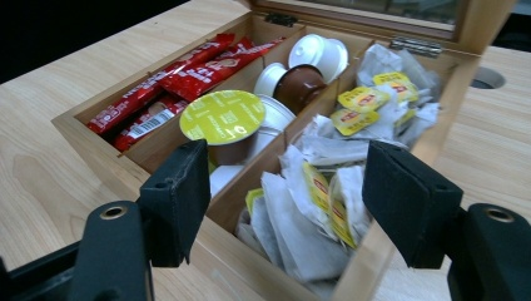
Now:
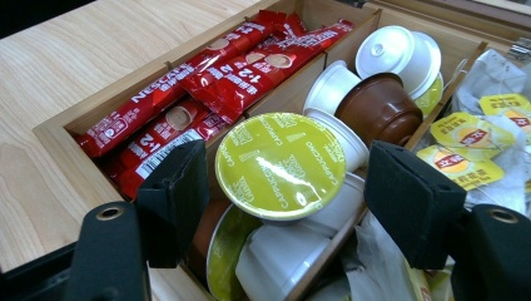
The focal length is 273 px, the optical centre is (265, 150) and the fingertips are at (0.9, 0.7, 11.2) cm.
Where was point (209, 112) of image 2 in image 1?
[179, 99]
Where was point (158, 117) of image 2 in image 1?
[142, 108]
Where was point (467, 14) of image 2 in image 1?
[361, 24]
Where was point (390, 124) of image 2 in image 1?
[307, 97]
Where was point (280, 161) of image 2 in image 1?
[222, 114]
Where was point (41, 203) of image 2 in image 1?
[51, 193]
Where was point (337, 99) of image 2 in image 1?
[273, 86]
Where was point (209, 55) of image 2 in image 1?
[178, 64]
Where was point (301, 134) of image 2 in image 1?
[237, 100]
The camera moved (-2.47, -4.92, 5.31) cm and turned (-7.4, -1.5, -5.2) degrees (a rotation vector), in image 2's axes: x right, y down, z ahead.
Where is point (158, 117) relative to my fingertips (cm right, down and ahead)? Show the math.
Match in image 1: (142, 108)
Lens distortion: small
With the camera's turn undone = (142, 108) rotated by (7.4, 1.5, 5.2) degrees = (153, 61)
Parallax in y = 61 - 117 = -56 px
Pixels from centre = 61 - 150 = -89 px
Depth = (focal length * move down - pixels from centre * move ahead) / parallax = (273 * (-4.92) - (-89) * 5.31) / (-56) = (-1343.16 - (-472.59)) / (-56) = -870.57 / (-56) = 15.5 cm
Right of the camera = (x - centre x) * depth / focal length = (158 - 265) * 15.5 / 273 = -6.1 cm
Down from the camera = (y - centre y) * depth / focal length = (117 - 150) * 15.5 / 273 = -1.9 cm
From the fingertips = (right, down, depth) - fingertips = (-6.1, -1.9, 15.5) - (0.9, 0.7, 11.2) = (-7.0, -2.6, 4.3) cm
Is that point where the fingertips would close? no
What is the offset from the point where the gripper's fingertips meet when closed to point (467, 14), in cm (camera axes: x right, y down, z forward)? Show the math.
Match in image 1: (361, 24)
Lens distortion: small
With the camera's turn undone = (361, 24) rotated by (7.4, 1.5, 5.2) degrees = (390, -13)
Parallax in x = 390 - 467 = -77 px
Pixels from centre = 390 - 265 = 125 px
Depth = (focal length * move right - pixels from centre * move ahead) / parallax = (273 * (-2.47) - 125 * 5.31) / (-77) = (-674.31 - 663.75) / (-77) = -1338.06 / (-77) = 17.4 cm
Right of the camera ≈ 13.1 cm
Down from the camera ≈ -8.7 cm
From the fingertips = (right, down, depth) - fingertips = (13.1, -8.7, 17.4) - (0.9, 0.7, 11.2) = (12.2, -9.4, 6.2) cm
Is that point where the fingertips would close? no
